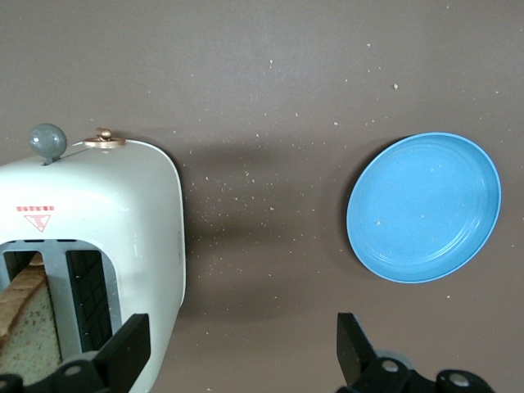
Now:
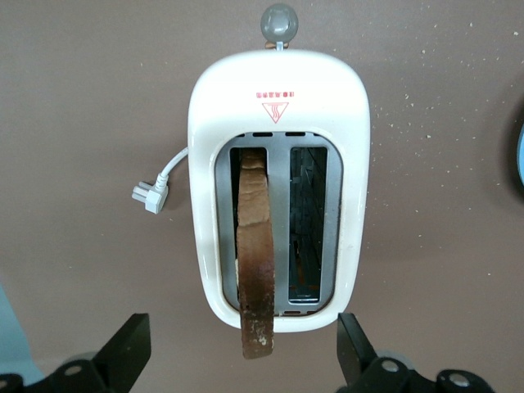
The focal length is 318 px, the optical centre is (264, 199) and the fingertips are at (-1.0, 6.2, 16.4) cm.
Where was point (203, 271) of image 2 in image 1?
out of view
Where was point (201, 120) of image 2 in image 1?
out of view
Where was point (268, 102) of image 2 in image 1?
[30, 215]
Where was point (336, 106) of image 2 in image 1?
[97, 218]
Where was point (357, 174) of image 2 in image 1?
[128, 275]
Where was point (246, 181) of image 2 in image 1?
[14, 284]
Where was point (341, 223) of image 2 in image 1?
[122, 318]
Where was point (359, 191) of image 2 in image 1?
[134, 289]
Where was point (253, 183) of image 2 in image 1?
[18, 288]
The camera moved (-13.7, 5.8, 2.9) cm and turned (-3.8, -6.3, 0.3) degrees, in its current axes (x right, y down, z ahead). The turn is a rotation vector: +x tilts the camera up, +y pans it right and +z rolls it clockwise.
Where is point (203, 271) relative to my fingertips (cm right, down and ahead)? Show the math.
In image 1: out of view, so can't triangulate
Depth ~ 24.9 cm
Right of the camera = (x - centre x) * depth / focal length = (203 - 264) * 24.9 / 318 = -4.8 cm
Down from the camera = (y - centre y) * depth / focal length = (271 - 199) * 24.9 / 318 = 5.6 cm
Offset = (right, down, depth) - fingertips = (-4.8, 5.6, 24.9) - (-1.0, 6.2, 16.4) = (-3.8, -0.6, 8.5) cm
Between the fingers? no
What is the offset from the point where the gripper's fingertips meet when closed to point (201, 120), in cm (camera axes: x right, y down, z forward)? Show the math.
In image 1: out of view, so can't triangulate
Depth ~ 20.6 cm
Right of the camera = (x - centre x) * depth / focal length = (201 - 264) * 20.6 / 318 = -4.1 cm
Down from the camera = (y - centre y) * depth / focal length = (120 - 199) * 20.6 / 318 = -5.1 cm
Offset = (right, down, depth) - fingertips = (-4.1, -5.1, 20.6) - (-1.0, 6.2, 16.4) = (-3.1, -11.3, 4.2) cm
Between the fingers? no
